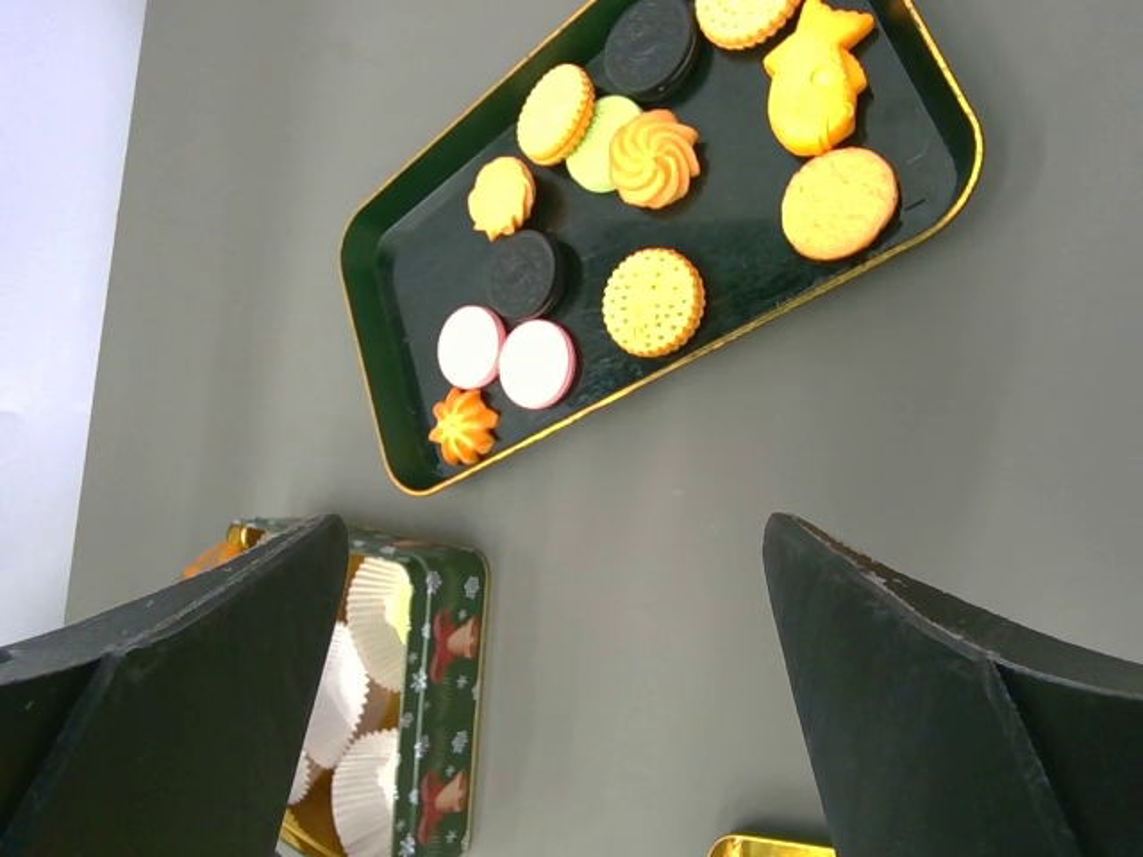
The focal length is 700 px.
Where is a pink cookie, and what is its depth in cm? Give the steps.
Location: (538, 356)
Opposite edges: (538, 320), (538, 407)
Apparent size = 407 - 320 = 87 px
Physical size ≈ 4.3 cm
Depth = focal length * physical size / apparent size = 700 * 4.3 / 87 = 34.6 cm
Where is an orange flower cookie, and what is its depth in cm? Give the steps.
Location: (652, 147)
Opposite edges: (655, 111), (655, 208)
Apparent size = 208 - 111 = 97 px
Physical size ≈ 4.1 cm
Depth = focal length * physical size / apparent size = 700 * 4.1 / 97 = 29.6 cm
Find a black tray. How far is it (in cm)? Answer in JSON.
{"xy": [415, 257], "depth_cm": 41.5}
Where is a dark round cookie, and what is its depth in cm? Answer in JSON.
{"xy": [652, 43], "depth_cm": 31.3}
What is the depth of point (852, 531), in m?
0.268
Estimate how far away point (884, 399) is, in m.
0.264
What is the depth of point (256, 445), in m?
0.508
